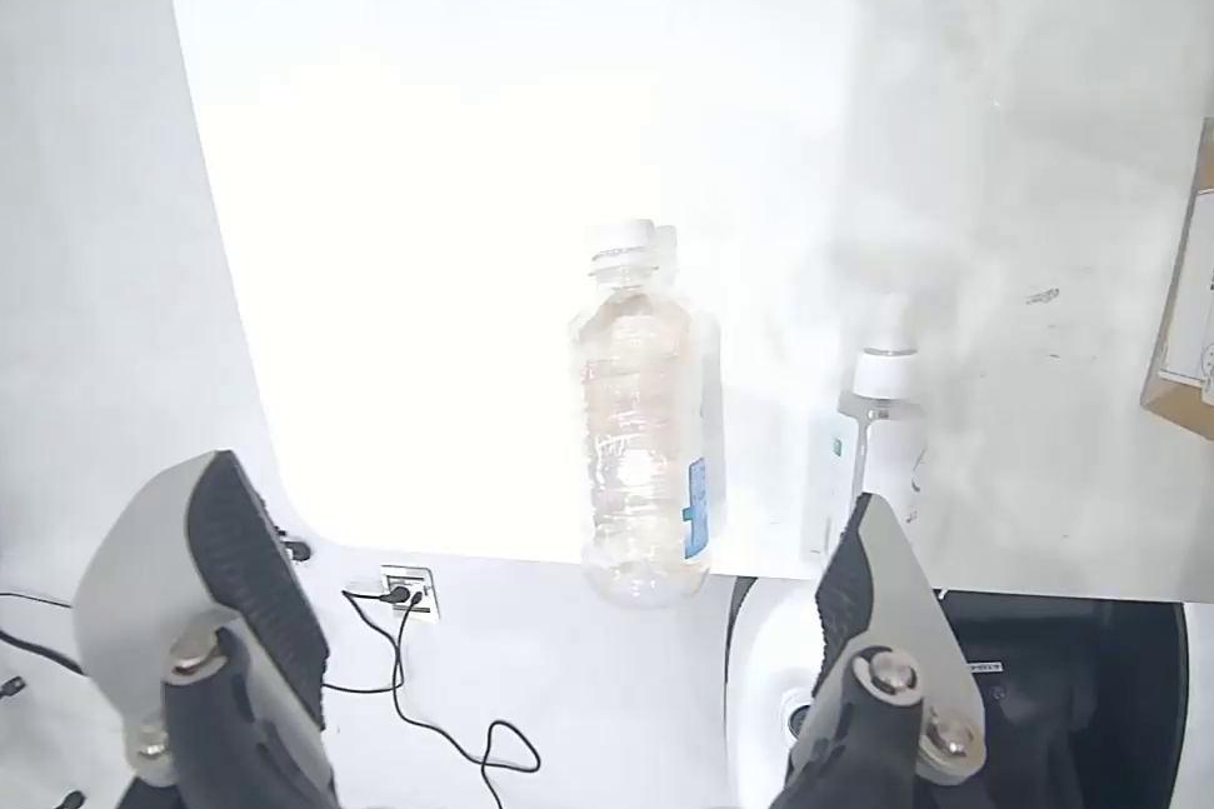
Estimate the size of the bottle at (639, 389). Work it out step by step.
Actual size ≈ 17.6 cm
Endpoints: (632, 222), (648, 605)
Size in pixels = sqrt((648 - 632)^2 + (605 - 222)^2) = 383 px
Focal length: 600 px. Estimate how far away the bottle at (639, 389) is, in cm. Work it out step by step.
Distance = focal length * actual size / size in pixels = 600 * 17.6 / 383 = 27.6 cm
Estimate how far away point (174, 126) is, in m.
1.01
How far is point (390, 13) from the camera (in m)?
0.28
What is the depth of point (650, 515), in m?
0.29
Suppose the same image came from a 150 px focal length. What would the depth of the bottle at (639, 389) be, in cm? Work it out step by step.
Distance = focal length * actual size / size in pixels = 150 * 17.6 / 383 = 6.9 cm
